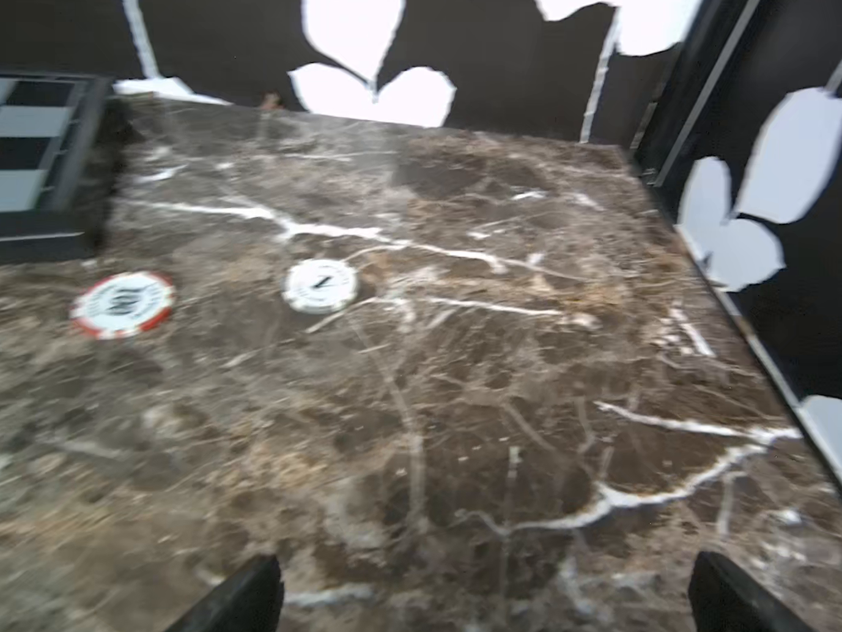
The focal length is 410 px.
Q: Please report the distance between the fingertips and the chessboard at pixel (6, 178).
a. 282 millimeters
b. 130 millimeters
c. 60 millimeters
A: a
